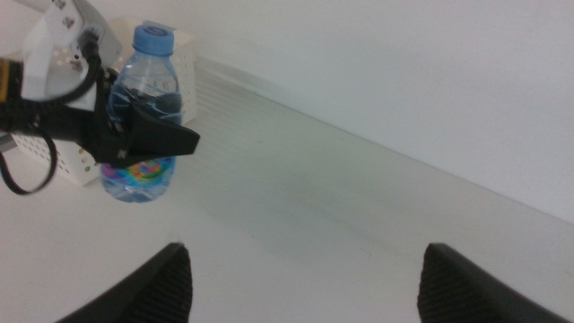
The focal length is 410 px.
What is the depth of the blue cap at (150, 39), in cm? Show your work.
Actual size ≈ 3.2 cm
Edges: (133, 38), (173, 42)
Size in pixels = √((173 − 133)² + (42 − 38)²) = 40 px
Depth = focal length × actual size / size in pixels = 410 × 3.2 / 40 = 32.8 cm
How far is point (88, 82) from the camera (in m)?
0.311
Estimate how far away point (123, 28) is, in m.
0.724
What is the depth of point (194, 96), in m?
0.715
